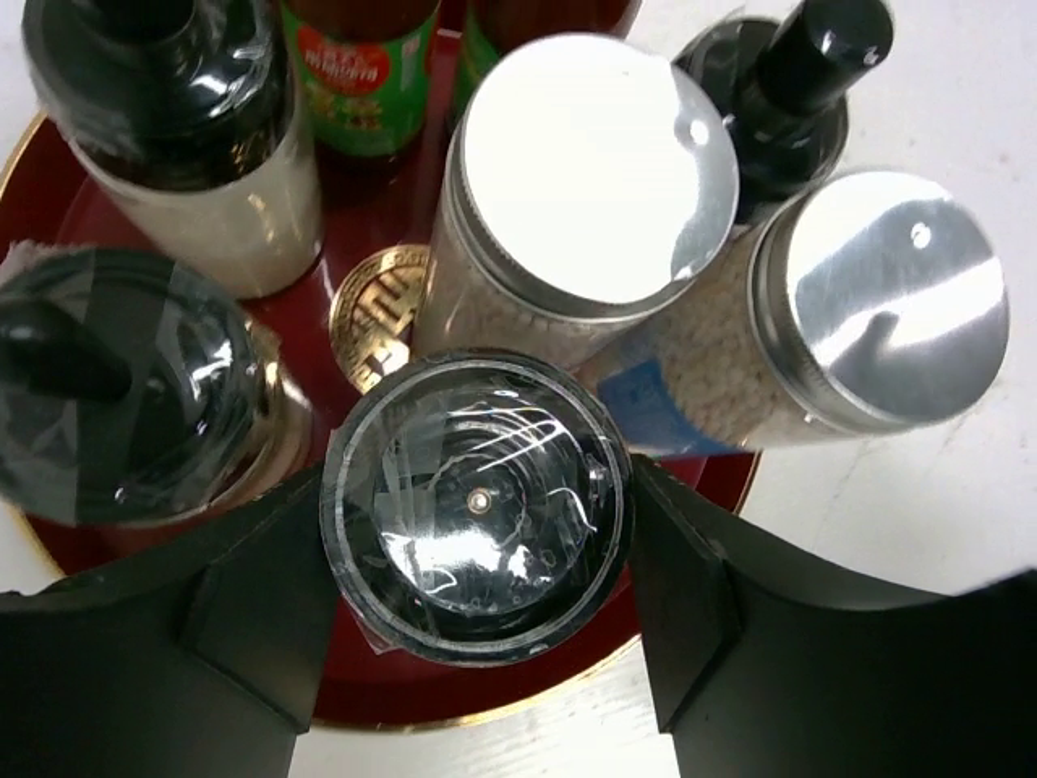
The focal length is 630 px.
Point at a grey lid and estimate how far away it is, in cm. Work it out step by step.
Pixel: (880, 299)
Endpoints: (858, 172), (901, 428)
Size in the image = √((901 − 858)² + (428 − 172)²) = 260 px
Actual size ≈ 5.6 cm
Distance from the camera = focal length × actual size / size in the image = 630 × 5.6 / 260 = 13.6 cm
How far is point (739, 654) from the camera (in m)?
0.07
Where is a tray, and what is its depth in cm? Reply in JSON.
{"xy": [376, 211], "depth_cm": 26.7}
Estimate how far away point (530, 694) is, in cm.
22.9
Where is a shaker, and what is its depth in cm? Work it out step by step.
Pixel: (170, 96)
Endpoints: (78, 158), (304, 124)
Size in the image = √((304 − 78)² + (158 − 124)²) = 229 px
Actual size ≈ 5.7 cm
Distance from the camera = focal length × actual size / size in the image = 630 × 5.7 / 229 = 15.7 cm
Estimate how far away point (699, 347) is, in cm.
16.2
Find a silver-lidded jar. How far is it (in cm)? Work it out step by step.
Pixel: (588, 201)
Endpoints: (444, 183), (724, 237)
Size in the image = √((724 − 444)² + (237 − 183)²) = 285 px
Actual size ≈ 5.7 cm
Distance from the camera = focal length × actual size / size in the image = 630 × 5.7 / 285 = 12.6 cm
